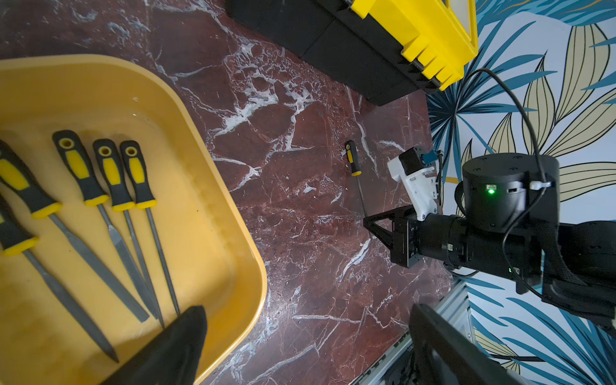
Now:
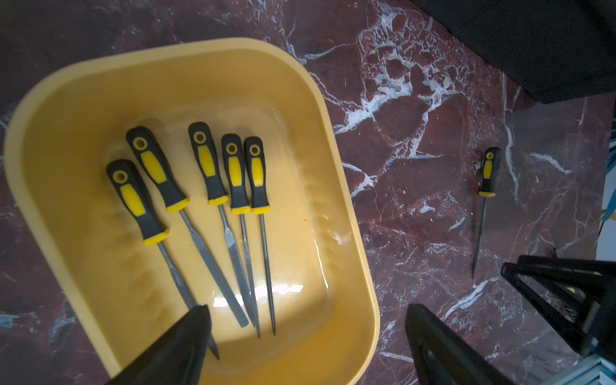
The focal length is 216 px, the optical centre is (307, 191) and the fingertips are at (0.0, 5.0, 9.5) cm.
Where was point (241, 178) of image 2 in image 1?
[119, 177]
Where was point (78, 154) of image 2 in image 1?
out of view
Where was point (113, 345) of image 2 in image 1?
out of view
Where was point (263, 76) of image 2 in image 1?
[127, 86]
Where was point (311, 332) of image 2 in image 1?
[218, 309]
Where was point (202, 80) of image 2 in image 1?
[59, 89]
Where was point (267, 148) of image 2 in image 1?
[146, 149]
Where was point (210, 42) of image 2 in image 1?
[58, 57]
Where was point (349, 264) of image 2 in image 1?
[239, 242]
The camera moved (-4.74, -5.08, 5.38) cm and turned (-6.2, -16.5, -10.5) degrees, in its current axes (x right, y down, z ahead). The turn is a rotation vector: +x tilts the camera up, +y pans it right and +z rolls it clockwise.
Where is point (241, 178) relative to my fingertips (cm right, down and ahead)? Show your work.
Same point in image 1: (119, 177)
Lens distortion: small
Corrected for the turn = (119, 177) rotated by (6.2, 16.5, 10.5) degrees = (212, 134)
Parallax in y = 134 - 178 = -44 px
Pixels from centre = 134 - 191 = -57 px
Depth = (focal length * move down - pixels from centre * move ahead) / parallax = (216 * (-5.08) - (-57) * 5.38) / (-44) = (-1097.28 - (-306.66)) / (-44) = -790.62 / (-44) = 18.0 cm
Right of the camera = (x - centre x) * depth / focal length = (241 - 307) * 18.0 / 216 = -5.5 cm
Down from the camera = (y - centre y) * depth / focal length = (178 - 191) * 18.0 / 216 = -1.1 cm
Offset = (right, down, depth) - fingertips = (-5.5, -1.1, 18.0) - (0.0, 5.0, 9.5) = (-5.5, -6.1, 8.5) cm
Between the fingers? no
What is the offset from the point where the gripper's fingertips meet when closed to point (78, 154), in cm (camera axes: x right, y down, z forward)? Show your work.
Same point in image 1: out of view, so can't triangulate
Depth: about 13.5 cm
Right of the camera = (x - centre x) * depth / focal length = (78 - 307) * 13.5 / 216 = -14.3 cm
Down from the camera = (y - centre y) * depth / focal length = (154 - 191) * 13.5 / 216 = -2.3 cm
Offset = (right, down, depth) - fingertips = (-14.3, -2.3, 13.5) - (0.0, 5.0, 9.5) = (-14.3, -7.3, 4.0) cm
Between the fingers? no
